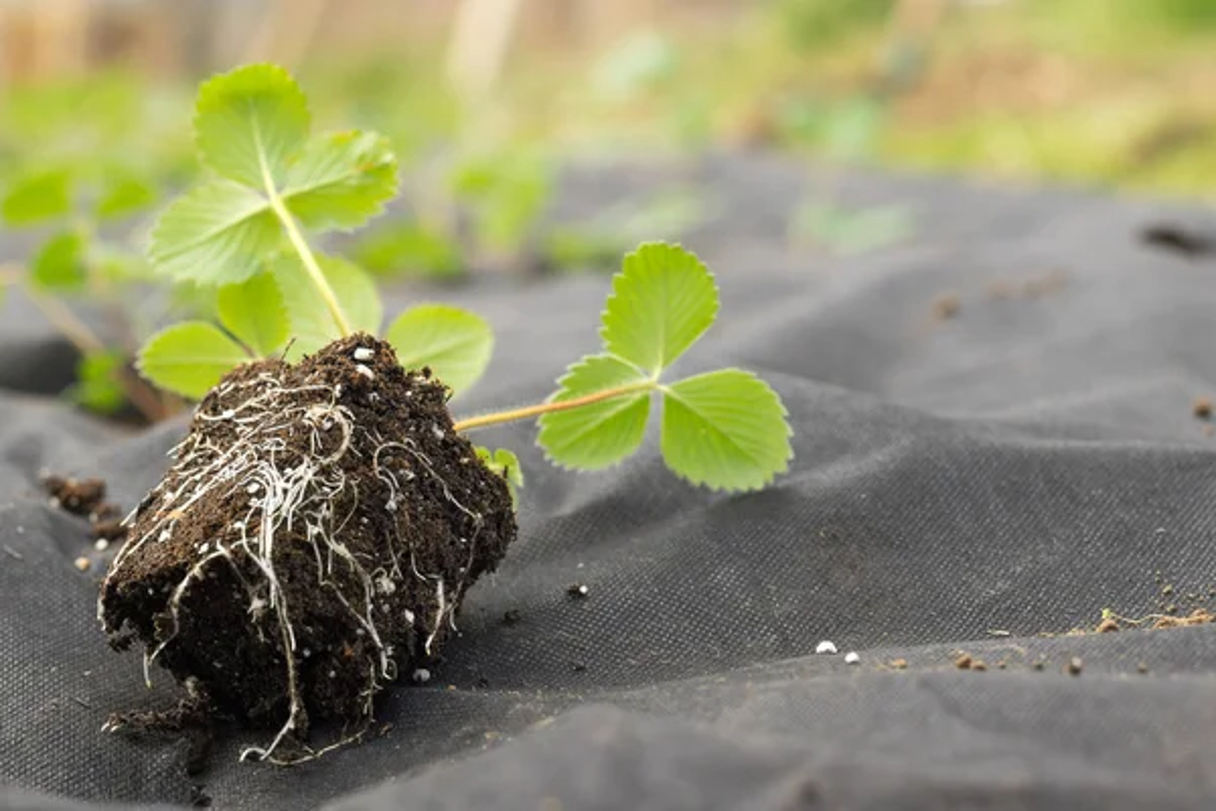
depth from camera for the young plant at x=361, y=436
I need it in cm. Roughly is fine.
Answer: The depth is 25 cm.
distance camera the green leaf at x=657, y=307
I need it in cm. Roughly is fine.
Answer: About 27 cm from the camera.
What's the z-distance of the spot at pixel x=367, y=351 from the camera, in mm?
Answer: Its depth is about 259 mm.
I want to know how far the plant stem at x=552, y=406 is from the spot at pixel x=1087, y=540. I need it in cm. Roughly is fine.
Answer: It comes to 8 cm.
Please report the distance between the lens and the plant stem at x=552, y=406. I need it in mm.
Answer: Depth: 270 mm.
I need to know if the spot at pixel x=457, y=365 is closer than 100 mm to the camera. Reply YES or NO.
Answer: NO.
